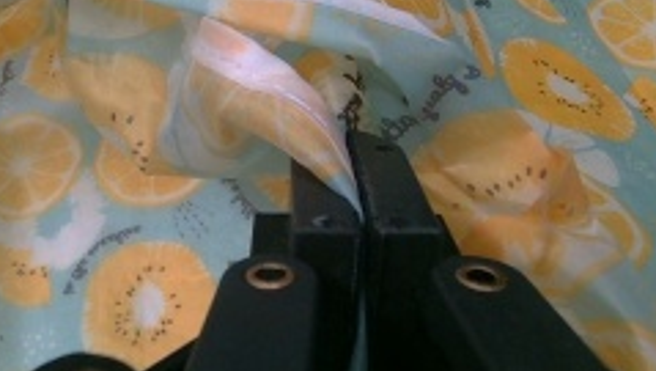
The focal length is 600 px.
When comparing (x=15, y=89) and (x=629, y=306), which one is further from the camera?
(x=15, y=89)

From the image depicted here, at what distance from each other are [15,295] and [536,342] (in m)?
0.163

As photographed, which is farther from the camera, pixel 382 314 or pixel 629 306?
pixel 629 306

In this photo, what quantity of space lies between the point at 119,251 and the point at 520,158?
120 millimetres

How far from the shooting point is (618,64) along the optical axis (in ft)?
0.744

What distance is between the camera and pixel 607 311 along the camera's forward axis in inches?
6.13

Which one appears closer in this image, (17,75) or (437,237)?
(437,237)

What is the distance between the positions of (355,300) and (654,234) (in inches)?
5.40

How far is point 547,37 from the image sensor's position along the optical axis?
0.734 feet

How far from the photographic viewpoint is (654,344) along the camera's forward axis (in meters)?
0.154

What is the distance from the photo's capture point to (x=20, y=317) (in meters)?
0.173

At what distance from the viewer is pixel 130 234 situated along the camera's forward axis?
7.16 inches

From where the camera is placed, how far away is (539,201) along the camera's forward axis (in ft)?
0.554

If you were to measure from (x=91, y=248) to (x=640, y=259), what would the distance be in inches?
6.30

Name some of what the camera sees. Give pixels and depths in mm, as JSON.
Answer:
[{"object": "fabric bag", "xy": [580, 67], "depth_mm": 220}]

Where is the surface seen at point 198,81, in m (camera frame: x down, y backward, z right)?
(-0.021, -0.117, -0.026)

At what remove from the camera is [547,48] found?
0.221m

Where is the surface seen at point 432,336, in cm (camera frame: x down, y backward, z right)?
(1.7, -7.0, 1.2)
